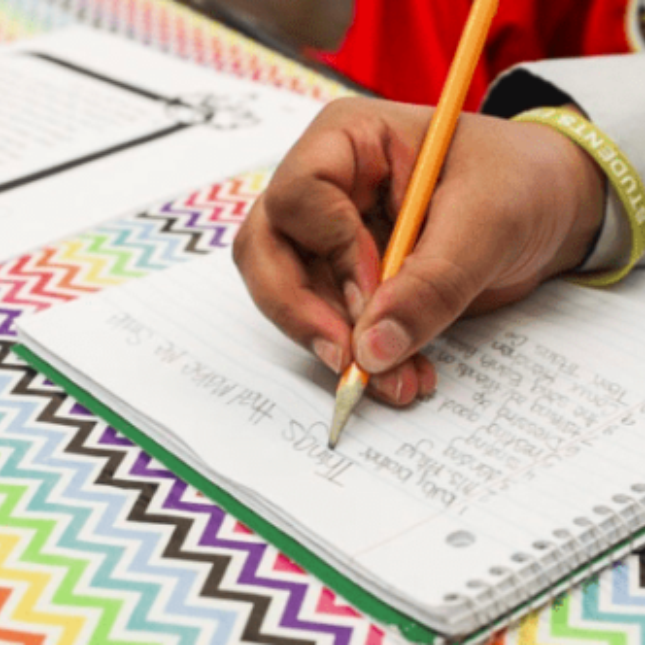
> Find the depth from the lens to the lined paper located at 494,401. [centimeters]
About 52.7 centimeters
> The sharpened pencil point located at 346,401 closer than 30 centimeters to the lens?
No
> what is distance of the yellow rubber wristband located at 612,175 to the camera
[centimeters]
About 59.8 centimeters
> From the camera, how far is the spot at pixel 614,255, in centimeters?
About 60.6 centimeters
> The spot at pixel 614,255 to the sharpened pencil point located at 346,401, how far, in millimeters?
About 143 millimeters
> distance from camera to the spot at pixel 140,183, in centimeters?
About 68.5 centimeters
